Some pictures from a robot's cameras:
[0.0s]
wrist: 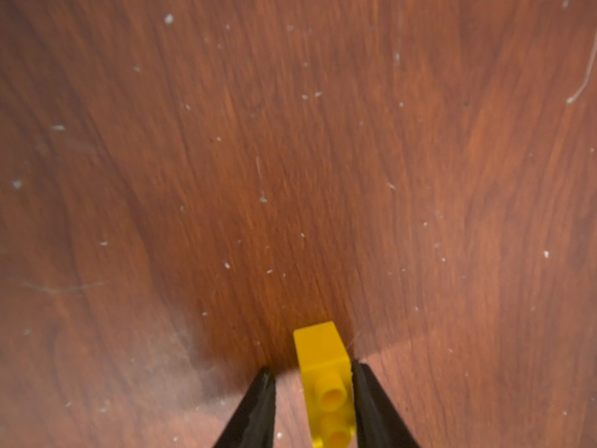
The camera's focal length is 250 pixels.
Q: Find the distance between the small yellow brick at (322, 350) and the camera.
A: ~0.082m
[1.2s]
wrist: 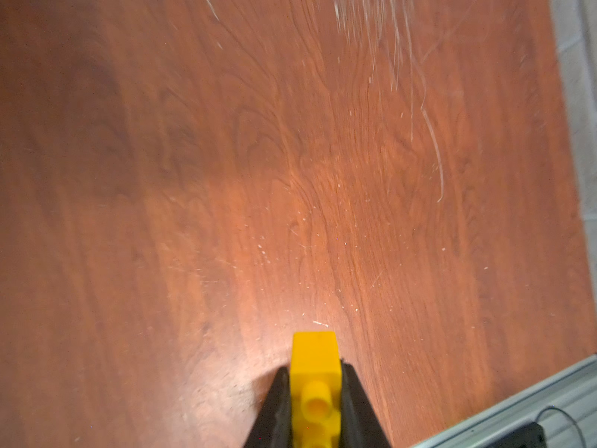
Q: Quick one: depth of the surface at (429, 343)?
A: ~0.301m
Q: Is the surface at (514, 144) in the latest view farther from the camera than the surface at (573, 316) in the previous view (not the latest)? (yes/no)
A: yes
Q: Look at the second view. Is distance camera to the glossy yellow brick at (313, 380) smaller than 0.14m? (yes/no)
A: yes
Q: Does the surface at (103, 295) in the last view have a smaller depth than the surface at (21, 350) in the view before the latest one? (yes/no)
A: no
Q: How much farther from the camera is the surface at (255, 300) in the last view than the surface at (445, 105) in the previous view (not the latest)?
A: 0.185m
